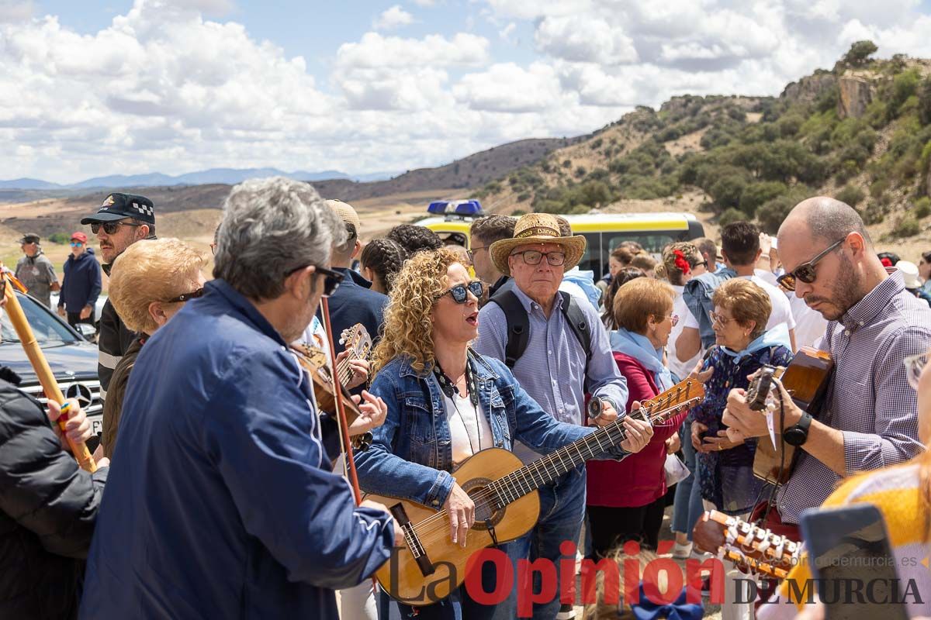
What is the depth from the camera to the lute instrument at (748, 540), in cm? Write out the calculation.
Opposite edges: (696, 525), (795, 564)
Physical size across the line of sight ≈ 33.4 cm
Apparent size = sqrt((795 - 696)^2 + (564 - 525)^2) = 106 px
Focal length ≈ 800 px
Depth = focal length * physical size / apparent size = 800 * 33.4 / 106 = 252.1 cm
